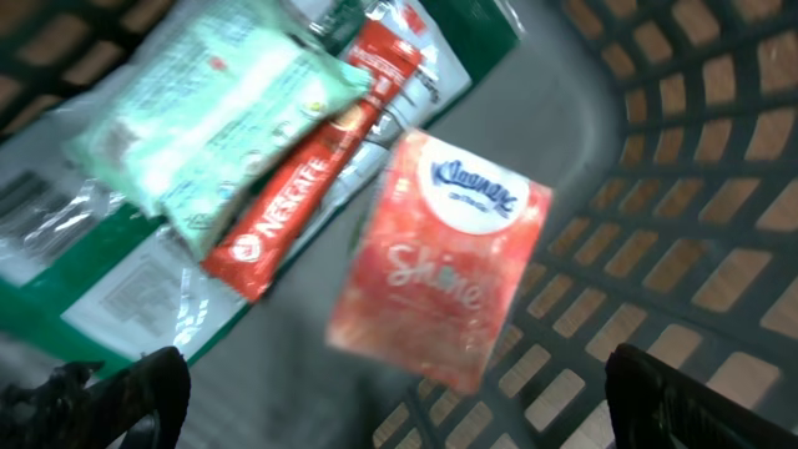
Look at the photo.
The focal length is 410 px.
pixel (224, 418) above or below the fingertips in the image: Below
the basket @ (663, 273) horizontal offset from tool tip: Right by 105 millimeters
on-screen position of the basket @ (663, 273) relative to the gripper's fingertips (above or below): Above
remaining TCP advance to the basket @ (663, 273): 64 millimeters
